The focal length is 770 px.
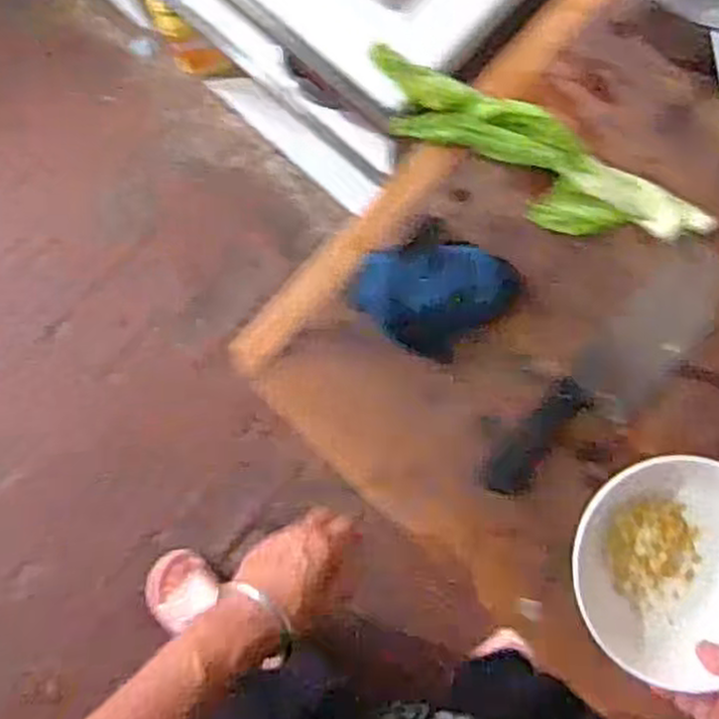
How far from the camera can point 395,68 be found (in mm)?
649

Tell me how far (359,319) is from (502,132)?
0.20 m

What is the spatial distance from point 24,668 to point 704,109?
1294 mm

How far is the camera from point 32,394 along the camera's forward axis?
55.48 inches

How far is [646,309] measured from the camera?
0.65 meters

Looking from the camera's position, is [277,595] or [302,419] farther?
[302,419]

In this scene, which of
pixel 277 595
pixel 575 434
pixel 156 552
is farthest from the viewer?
pixel 156 552

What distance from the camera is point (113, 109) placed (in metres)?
1.41

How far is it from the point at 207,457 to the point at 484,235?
0.89 metres

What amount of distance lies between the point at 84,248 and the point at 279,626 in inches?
43.86

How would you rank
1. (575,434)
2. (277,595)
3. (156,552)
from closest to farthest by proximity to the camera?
(277,595)
(575,434)
(156,552)

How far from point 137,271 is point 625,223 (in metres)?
1.02

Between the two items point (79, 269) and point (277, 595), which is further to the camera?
point (79, 269)

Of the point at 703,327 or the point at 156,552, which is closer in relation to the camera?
the point at 703,327

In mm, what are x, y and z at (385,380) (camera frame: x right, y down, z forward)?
(23, 15, 646)

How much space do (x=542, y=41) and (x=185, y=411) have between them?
951 millimetres

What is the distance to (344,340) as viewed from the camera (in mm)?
648

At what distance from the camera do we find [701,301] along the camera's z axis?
0.64 metres

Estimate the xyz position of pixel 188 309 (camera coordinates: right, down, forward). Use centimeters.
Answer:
(-30.9, -9.5, 142.5)

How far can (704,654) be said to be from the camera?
1.630ft

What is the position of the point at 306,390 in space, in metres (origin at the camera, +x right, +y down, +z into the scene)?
(-0.042, 0.023, 0.648)

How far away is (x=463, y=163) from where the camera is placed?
2.090 ft

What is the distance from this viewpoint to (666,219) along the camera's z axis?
631 mm
